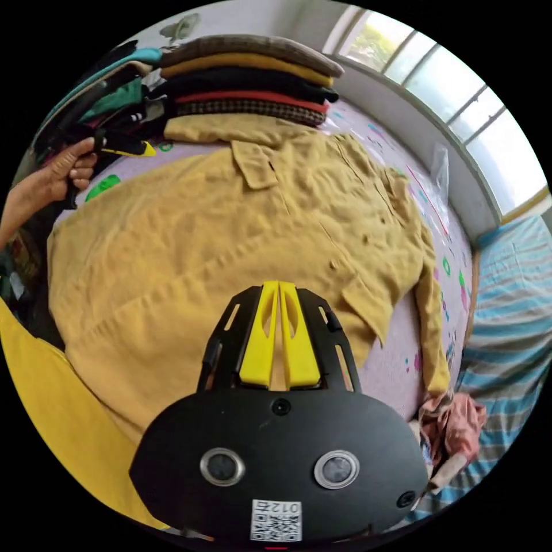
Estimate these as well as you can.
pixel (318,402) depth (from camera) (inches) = 1.8
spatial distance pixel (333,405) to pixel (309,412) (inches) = 0.3
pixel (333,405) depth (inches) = 1.7
